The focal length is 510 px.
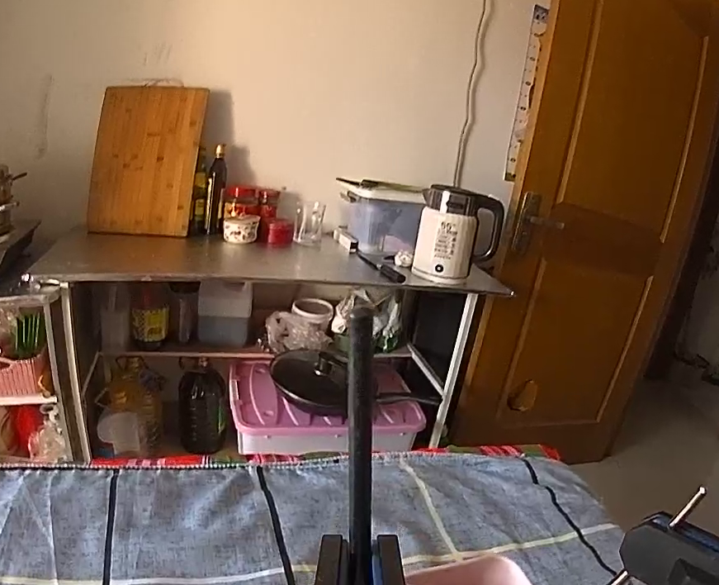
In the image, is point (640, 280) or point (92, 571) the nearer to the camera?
point (92, 571)

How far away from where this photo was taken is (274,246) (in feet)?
4.673

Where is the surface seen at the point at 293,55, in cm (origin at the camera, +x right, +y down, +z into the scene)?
(-19.6, -73.9, 143.4)

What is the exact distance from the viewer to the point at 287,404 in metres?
1.379

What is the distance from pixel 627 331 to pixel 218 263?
1.421 meters

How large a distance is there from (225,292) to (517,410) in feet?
3.419

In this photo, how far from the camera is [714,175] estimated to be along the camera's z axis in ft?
8.571

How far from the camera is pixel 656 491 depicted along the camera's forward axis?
5.854ft

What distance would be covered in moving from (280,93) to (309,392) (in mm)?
900

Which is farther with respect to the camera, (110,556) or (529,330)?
(529,330)

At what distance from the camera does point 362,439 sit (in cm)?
10.8

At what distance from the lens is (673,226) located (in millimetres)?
1580

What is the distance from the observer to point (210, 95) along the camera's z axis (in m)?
1.404

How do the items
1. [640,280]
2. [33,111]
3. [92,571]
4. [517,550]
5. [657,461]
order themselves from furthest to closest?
[657,461] > [640,280] > [33,111] > [517,550] > [92,571]

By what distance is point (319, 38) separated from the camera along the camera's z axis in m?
1.435

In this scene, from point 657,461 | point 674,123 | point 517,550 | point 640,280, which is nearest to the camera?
point 517,550

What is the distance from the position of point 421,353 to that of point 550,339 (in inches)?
17.02

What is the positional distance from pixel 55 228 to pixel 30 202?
0.415 ft

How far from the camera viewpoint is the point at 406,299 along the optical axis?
5.499 ft

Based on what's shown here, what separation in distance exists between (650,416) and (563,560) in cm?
245.2

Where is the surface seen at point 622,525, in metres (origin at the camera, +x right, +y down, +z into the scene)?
(0.978, 0.800, 1.539)

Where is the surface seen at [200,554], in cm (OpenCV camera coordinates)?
(-14.6, 22.7, 39.3)
